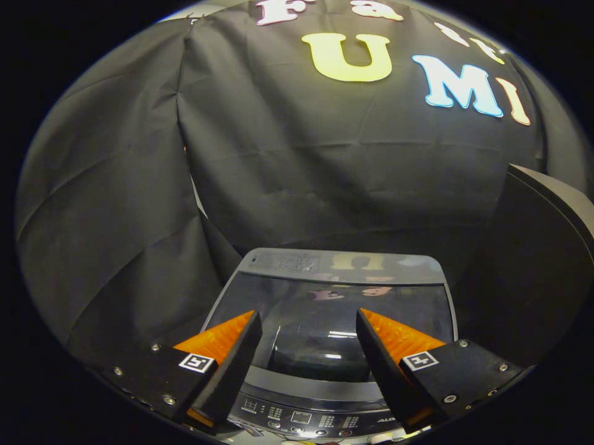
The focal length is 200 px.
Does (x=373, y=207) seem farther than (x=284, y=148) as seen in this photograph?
Yes

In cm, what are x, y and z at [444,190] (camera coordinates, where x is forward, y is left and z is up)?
(61.0, -55.2, 14.9)

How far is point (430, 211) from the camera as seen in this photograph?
66.4 centimetres

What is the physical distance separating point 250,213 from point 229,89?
1.718 ft

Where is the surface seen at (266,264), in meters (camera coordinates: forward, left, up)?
(0.351, 0.054, -0.086)

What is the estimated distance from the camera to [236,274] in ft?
1.134

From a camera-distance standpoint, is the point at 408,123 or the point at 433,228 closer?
the point at 408,123

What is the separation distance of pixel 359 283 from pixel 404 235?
563 mm

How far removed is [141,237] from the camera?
0.499m

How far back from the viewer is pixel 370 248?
0.787m

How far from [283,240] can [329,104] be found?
23.31 inches

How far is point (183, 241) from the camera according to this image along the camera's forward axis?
61.3cm

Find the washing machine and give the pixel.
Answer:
[328, 334]

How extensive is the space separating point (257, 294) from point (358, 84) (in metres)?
0.747

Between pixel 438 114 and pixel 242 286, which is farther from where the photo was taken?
pixel 438 114

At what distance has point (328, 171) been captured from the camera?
0.656 meters

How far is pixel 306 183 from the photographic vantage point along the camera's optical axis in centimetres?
68.2

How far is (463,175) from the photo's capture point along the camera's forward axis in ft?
1.831
